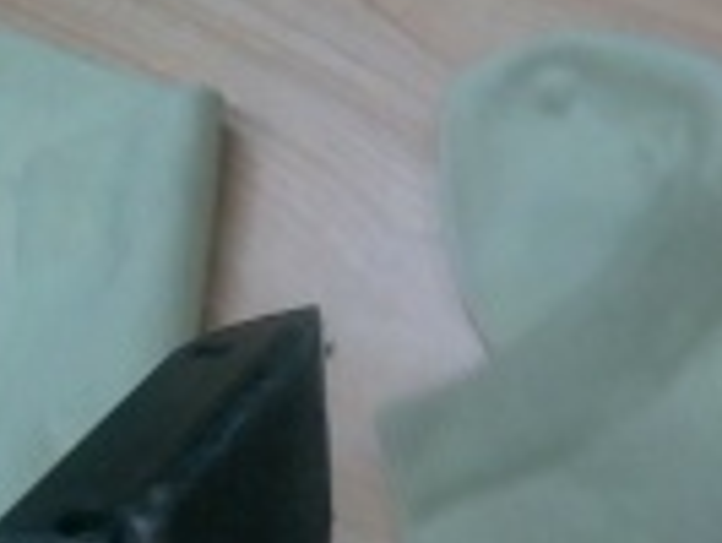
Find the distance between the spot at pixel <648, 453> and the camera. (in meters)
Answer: 0.176 m.
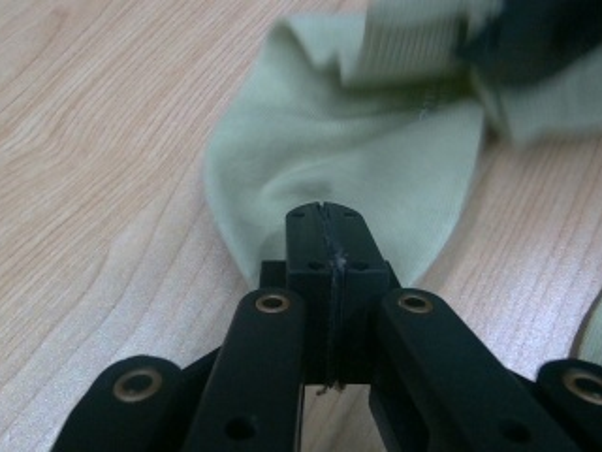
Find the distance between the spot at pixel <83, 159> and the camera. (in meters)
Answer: 0.131 m.
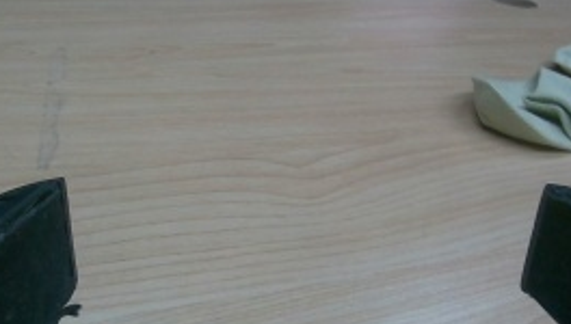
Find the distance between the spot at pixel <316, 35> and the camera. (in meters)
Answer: 0.402 m.
